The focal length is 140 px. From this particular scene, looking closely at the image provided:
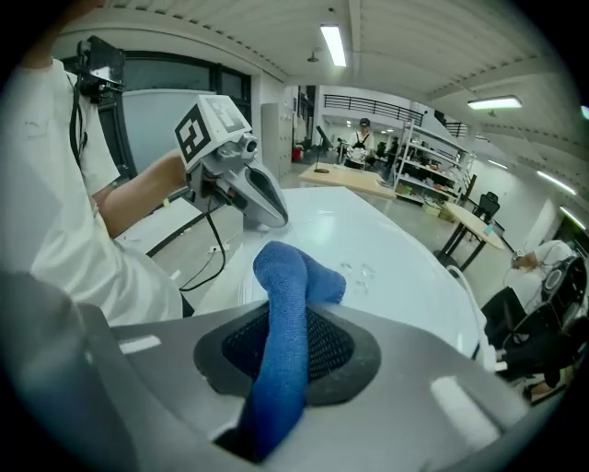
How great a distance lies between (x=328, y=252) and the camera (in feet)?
0.606

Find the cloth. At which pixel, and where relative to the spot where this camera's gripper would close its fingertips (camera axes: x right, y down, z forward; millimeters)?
[281, 319], offset (0, -3, -35)

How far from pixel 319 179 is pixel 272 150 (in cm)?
206.9

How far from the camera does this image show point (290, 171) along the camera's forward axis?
3764 mm

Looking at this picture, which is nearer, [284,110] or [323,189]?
[323,189]

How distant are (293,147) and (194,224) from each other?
351.6 cm

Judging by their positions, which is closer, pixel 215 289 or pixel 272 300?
pixel 272 300

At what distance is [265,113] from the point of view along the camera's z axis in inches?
92.39

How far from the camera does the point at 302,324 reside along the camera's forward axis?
0.072 m

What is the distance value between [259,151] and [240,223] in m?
2.011

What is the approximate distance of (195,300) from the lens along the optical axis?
1.022 m

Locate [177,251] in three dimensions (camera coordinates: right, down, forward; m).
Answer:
(-1.425, 0.244, 1.406)

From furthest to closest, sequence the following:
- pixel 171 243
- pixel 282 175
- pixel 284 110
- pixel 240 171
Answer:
pixel 282 175 → pixel 284 110 → pixel 171 243 → pixel 240 171

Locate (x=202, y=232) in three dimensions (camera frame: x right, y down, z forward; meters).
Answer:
(-1.234, 0.019, 1.683)

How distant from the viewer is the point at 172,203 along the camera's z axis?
1554 millimetres

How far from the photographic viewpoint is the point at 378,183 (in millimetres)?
1331

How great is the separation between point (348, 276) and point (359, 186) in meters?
1.316

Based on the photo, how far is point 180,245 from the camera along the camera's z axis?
147.8 cm
